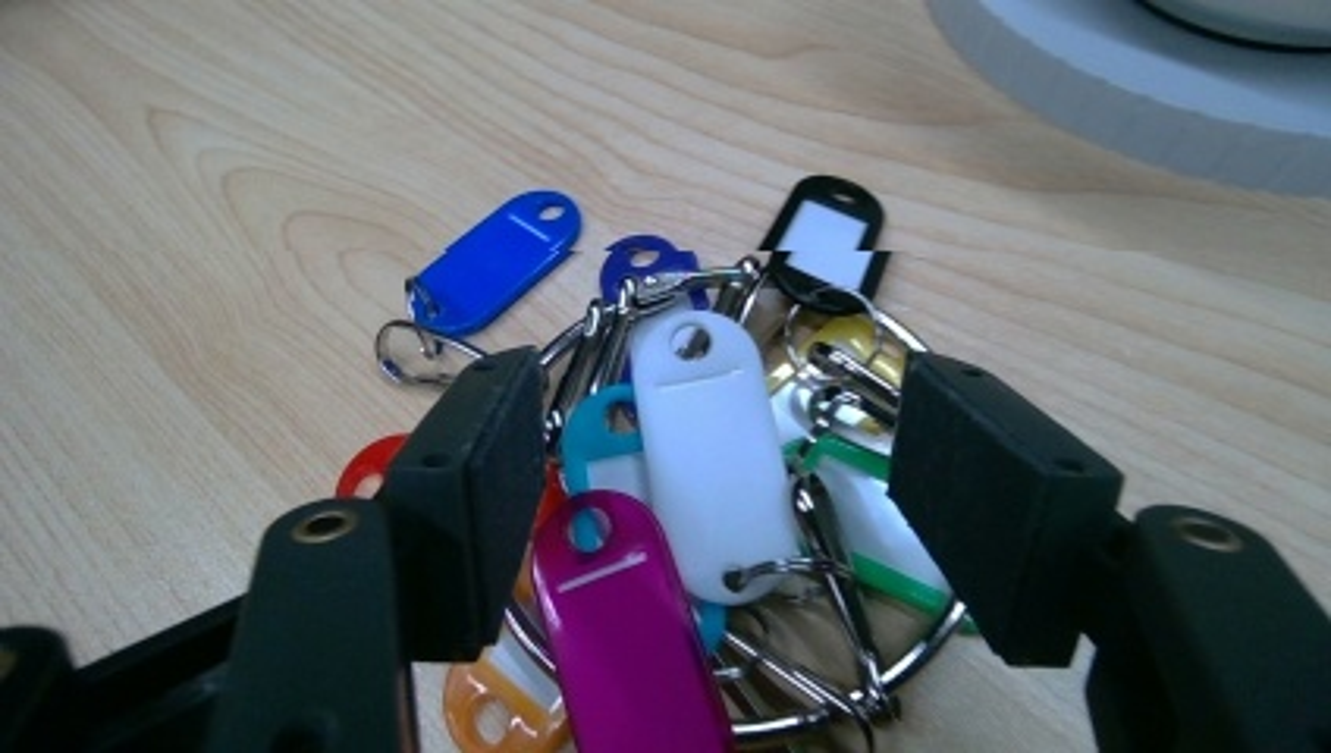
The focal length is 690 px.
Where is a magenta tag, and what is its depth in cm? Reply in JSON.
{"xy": [645, 701], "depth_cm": 9.2}
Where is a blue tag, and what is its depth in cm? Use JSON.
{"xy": [516, 246], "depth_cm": 15.7}
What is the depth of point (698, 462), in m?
0.105
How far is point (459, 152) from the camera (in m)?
0.181
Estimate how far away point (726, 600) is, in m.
0.100
